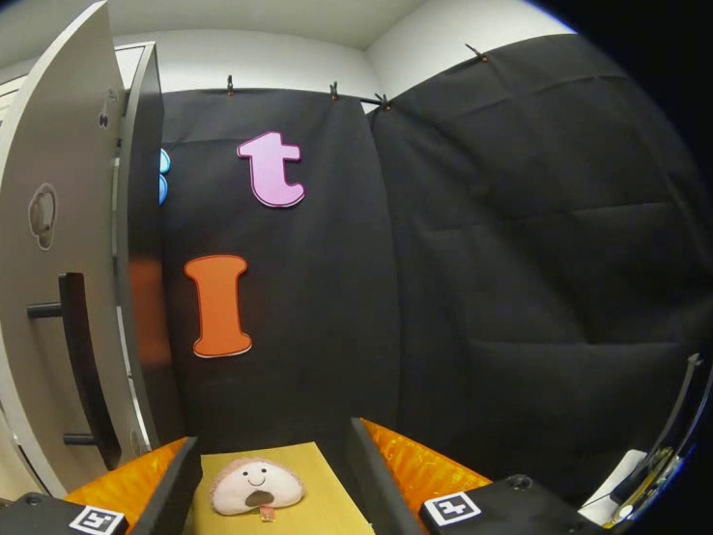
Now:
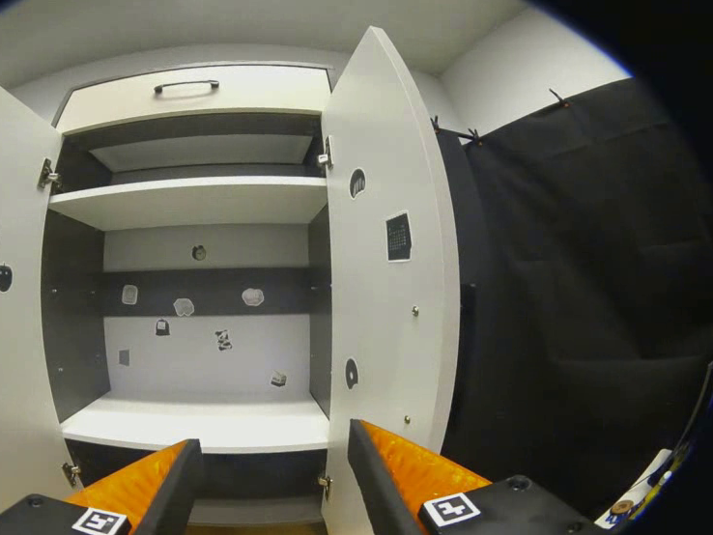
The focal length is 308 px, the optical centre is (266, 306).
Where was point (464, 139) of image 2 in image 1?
[369, 104]
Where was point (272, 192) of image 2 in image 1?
hidden
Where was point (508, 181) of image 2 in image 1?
[416, 143]
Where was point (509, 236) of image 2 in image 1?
[416, 204]
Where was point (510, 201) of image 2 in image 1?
[418, 165]
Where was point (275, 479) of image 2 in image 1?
hidden
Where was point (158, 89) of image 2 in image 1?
out of view
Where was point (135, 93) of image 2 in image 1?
out of view
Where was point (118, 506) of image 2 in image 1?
on the gripper
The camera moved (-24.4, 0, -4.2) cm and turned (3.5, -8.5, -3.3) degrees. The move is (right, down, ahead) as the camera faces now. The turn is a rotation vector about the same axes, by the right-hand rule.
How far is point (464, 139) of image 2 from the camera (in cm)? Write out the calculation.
Match in image 1: (369, 104)
Lens distortion: too large to triangulate
Depth by eye ≈ 88.1 cm
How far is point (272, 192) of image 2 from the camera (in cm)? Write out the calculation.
Match in image 1: hidden, so can't triangulate
Depth by eye ≈ 45.2 cm
